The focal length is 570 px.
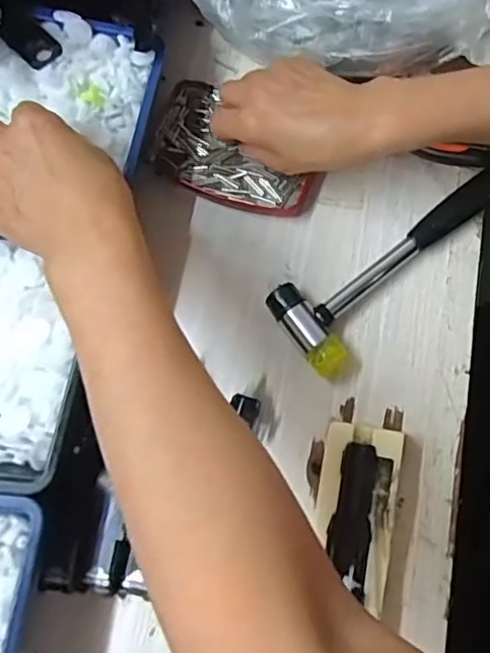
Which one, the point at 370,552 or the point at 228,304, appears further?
the point at 228,304

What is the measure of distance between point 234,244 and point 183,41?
178 millimetres

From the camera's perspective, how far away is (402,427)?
365 millimetres

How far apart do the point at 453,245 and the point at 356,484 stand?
16.4 cm

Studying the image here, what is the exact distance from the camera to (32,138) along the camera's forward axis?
0.298 metres

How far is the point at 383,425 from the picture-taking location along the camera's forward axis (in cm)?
36.8

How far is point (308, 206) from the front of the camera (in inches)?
15.37

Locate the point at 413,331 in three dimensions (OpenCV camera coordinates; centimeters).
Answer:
(11.3, 0.1, 37.1)

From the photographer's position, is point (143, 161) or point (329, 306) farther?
point (143, 161)

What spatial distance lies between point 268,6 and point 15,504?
336 mm

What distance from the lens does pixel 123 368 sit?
25.9 centimetres

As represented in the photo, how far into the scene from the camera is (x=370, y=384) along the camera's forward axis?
1.222ft

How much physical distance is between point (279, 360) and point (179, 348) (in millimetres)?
135

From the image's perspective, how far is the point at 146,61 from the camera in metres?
0.373

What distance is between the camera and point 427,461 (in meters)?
0.359

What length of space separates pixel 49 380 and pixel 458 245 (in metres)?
0.268

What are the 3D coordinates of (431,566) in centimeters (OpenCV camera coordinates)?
(11.3, 13.6, 35.2)

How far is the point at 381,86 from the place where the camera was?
1.054 feet

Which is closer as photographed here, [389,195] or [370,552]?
[370,552]

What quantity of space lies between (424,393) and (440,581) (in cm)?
10.4

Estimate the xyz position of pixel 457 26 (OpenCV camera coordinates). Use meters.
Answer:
(0.139, -0.198, 0.331)
